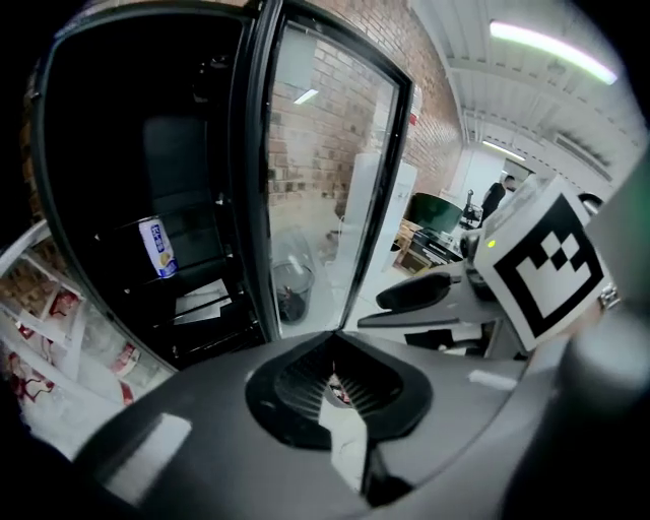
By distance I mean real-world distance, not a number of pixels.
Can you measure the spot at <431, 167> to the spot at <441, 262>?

They're about 171.3 cm apart.

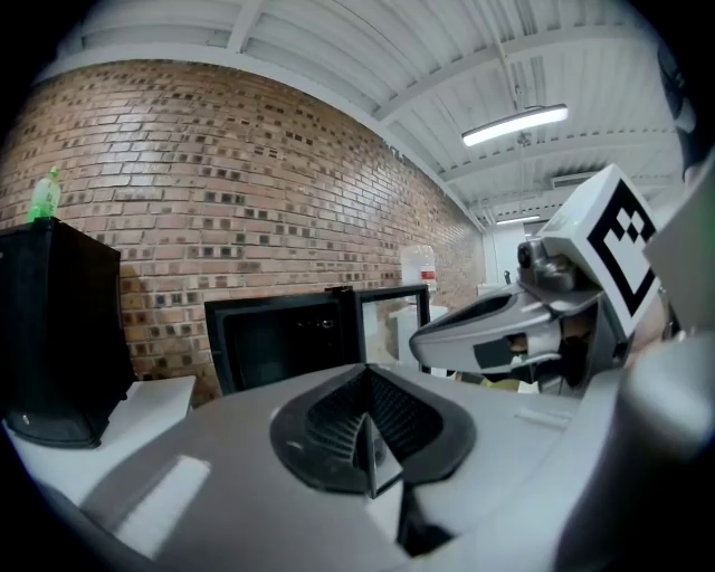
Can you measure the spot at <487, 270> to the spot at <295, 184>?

They're about 525.7 cm apart.

